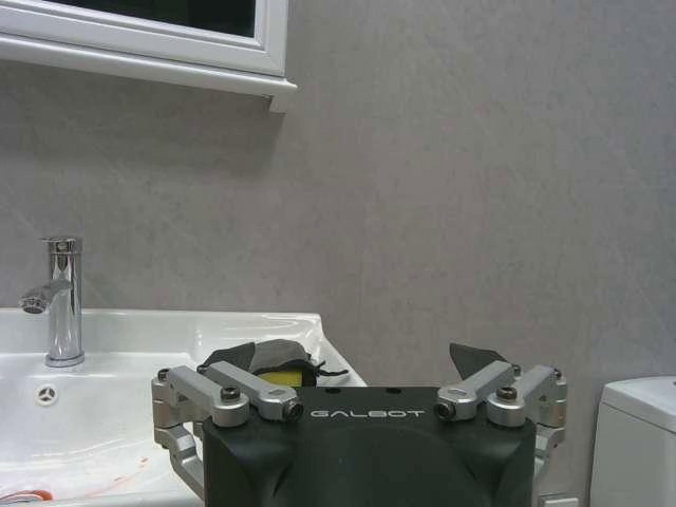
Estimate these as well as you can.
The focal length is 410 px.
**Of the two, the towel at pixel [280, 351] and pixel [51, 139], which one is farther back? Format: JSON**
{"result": "pixel [51, 139]"}

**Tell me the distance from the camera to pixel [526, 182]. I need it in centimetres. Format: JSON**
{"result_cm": 88.0}

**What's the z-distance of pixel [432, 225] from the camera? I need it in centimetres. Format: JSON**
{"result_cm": 83.1}

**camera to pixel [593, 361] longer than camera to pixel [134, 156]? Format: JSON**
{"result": true}

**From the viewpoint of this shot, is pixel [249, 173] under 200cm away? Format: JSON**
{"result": true}

